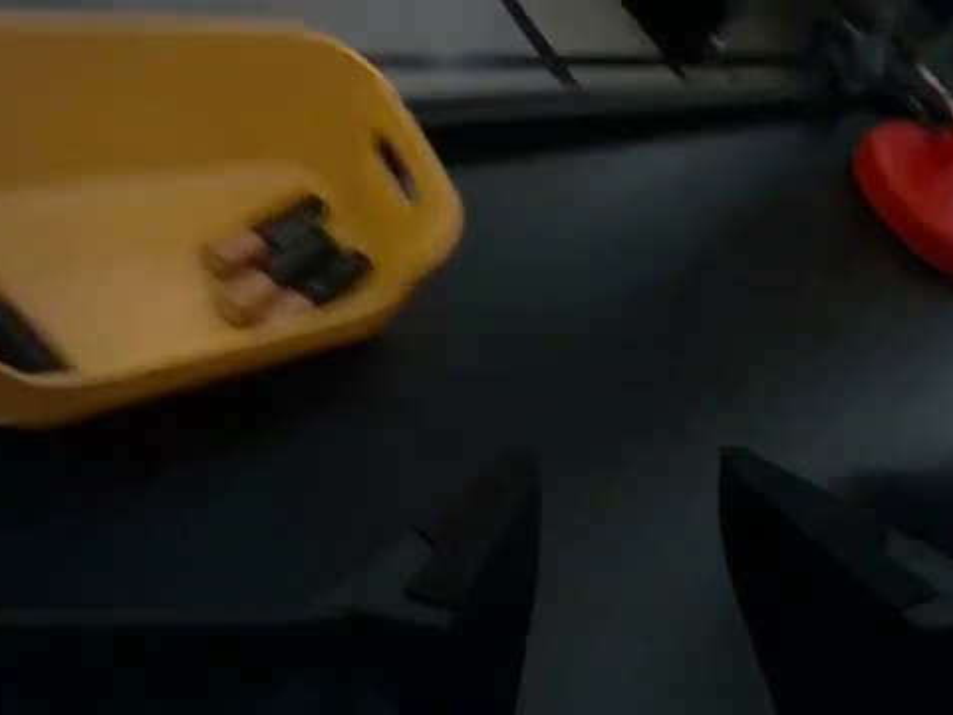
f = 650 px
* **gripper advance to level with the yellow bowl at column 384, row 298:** 0.108 m
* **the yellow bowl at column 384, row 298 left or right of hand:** Left
